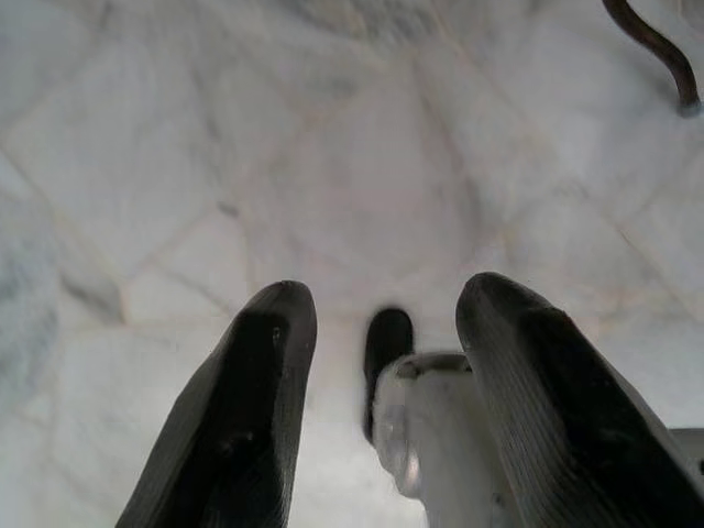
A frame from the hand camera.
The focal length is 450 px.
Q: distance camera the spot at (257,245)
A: roughly 693 millimetres
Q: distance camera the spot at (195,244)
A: roughly 695 millimetres
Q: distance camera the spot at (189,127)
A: roughly 713 millimetres
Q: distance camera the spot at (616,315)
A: roughly 675 millimetres
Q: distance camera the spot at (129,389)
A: roughly 682 millimetres
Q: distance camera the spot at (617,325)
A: roughly 674 millimetres
